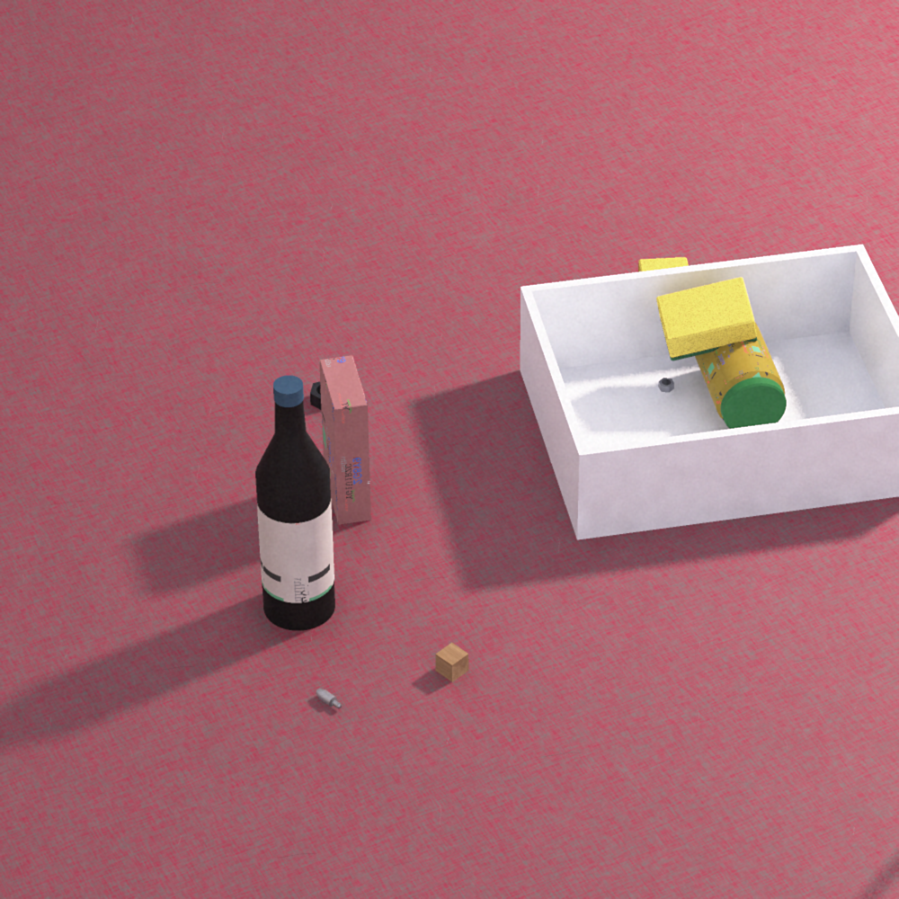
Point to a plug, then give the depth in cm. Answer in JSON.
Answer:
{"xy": [328, 698], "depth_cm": 325.3}

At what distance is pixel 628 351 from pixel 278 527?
1.969 feet

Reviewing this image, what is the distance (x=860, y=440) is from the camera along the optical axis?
3437 mm

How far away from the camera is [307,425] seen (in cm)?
360.2

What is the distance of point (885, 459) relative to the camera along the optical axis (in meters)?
3.463

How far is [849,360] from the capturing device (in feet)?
12.074

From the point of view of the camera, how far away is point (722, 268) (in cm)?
362.5

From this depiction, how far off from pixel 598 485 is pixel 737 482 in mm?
156

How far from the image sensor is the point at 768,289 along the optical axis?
365.8 centimetres

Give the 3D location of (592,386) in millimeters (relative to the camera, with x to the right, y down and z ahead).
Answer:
(164, -72, 3648)

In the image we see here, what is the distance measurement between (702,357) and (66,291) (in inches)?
30.34

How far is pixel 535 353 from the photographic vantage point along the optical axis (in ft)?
11.684

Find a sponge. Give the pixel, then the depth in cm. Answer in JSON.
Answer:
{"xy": [706, 318], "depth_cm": 356.6}

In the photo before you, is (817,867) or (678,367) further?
(678,367)

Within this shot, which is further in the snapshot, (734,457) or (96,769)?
(734,457)

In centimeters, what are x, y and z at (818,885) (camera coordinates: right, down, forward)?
(35.5, 41.9, 306.8)

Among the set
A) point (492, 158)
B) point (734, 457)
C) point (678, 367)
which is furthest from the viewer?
point (492, 158)

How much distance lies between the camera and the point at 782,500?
3472 millimetres

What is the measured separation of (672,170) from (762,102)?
195 millimetres
